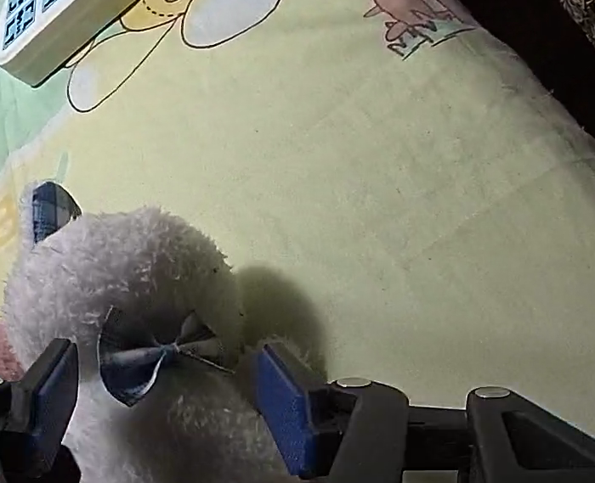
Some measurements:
dist the spot at (336,192) to the spot at (180,151), in centimetres? Answer: 8.9 cm
Is it more than 100 cm from the camera to the spot at (550,1)? Answer: No
How much distance lies between the spot at (410,429) and the spot at (184,38), point to point, in centimetres? Answer: 27.1 cm
Say the depth of the spot at (410,429). Give it in centimetres. Answer: 9.3 cm
Answer this for the image: the spot at (184,38) closer to the camera than the spot at (242,294)? Answer: No
How far back from the lens is the spot at (336,192), in centimetres? Answer: 22.7 cm
If I'm looking through this camera, how far away is the spot at (279,0), in centimetres? Answer: 28.6 cm
